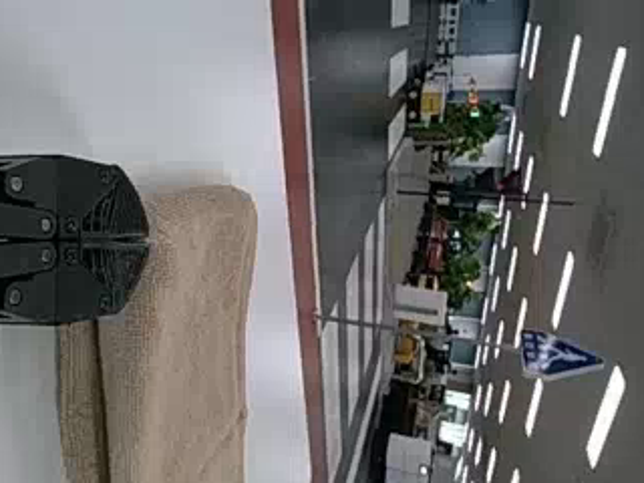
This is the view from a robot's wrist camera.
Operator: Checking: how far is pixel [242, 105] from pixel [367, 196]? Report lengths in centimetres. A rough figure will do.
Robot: Somewhere around 520 cm.
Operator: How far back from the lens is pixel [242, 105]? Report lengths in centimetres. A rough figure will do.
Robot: Looks like 39 cm.
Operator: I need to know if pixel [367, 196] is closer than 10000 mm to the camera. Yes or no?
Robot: Yes.
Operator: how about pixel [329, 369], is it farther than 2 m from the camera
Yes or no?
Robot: Yes.
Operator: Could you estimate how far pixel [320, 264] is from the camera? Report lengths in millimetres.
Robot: It's about 3733 mm away.
